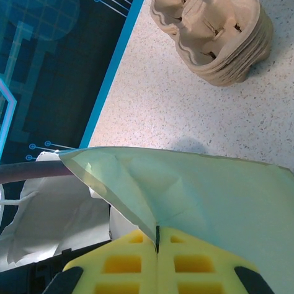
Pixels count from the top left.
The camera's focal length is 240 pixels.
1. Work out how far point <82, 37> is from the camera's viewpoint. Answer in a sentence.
The camera is 67.0 centimeters from point <82, 37>.
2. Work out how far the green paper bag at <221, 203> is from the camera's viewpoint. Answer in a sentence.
The camera is 11.8 centimeters from the green paper bag at <221, 203>.
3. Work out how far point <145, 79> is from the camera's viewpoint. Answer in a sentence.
The camera is 55.8 centimeters from point <145, 79>.
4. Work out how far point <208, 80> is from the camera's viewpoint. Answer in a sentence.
The camera is 32.6 centimeters from point <208, 80>.
